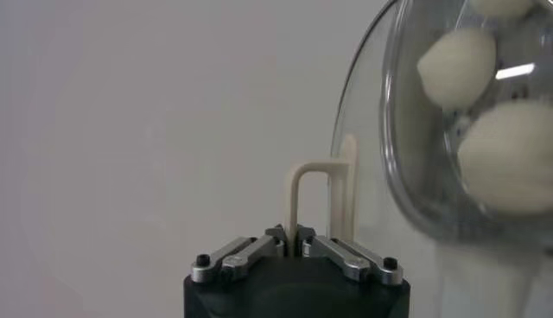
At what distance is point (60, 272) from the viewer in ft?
1.889

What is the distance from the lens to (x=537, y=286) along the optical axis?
0.157m

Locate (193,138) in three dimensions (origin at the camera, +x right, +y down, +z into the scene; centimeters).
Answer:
(-16.5, -4.2, 55.3)

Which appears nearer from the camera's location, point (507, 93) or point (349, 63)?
point (507, 93)

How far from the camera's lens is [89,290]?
22.68 inches

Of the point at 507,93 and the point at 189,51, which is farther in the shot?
the point at 189,51

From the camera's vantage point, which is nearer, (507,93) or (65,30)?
(507,93)

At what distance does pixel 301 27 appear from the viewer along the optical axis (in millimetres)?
530

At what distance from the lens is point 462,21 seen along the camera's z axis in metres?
0.280

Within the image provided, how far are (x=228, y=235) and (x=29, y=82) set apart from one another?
0.491 metres

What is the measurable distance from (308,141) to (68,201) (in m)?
0.495

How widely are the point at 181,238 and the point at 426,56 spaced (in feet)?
1.678

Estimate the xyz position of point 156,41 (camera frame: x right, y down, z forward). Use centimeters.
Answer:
(-23.4, -22.8, 54.5)

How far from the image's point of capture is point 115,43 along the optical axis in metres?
0.546

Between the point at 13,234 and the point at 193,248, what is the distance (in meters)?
0.369

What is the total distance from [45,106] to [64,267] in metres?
0.326

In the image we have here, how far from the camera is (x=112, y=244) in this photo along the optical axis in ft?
1.865

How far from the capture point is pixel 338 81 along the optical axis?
530 millimetres

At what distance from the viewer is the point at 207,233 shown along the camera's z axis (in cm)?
55.9

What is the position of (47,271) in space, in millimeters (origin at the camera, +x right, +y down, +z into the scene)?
(-471, 228, 576)

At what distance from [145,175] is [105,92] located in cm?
17.9
